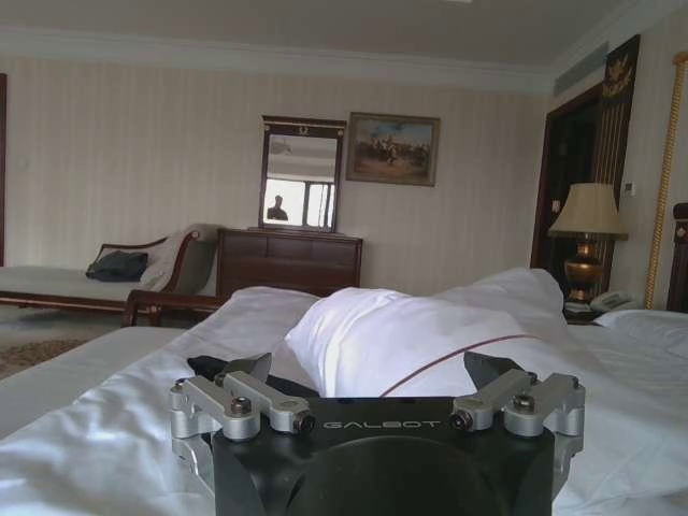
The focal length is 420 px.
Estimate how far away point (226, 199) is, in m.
3.803
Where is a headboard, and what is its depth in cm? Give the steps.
Pixel: (318, 263)
Opposite edges: (218, 263), (360, 263)
Apparent span = 360 − 218 = 142 px
Physical span ≈ 112.5 cm
Distance from the camera = focal length × physical span ÷ apparent span = 420 × 112.5 ÷ 142 = 332.7 cm
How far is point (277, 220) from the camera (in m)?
3.772
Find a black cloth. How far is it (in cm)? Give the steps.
Pixel: (120, 266)
Opposite edges: (89, 266), (146, 266)
Apparent span = 146 − 89 = 57 px
Physical span ≈ 42.6 cm
Distance from the camera = focal length × physical span ÷ apparent span = 420 × 42.6 ÷ 57 = 313.9 cm
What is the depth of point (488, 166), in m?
3.768
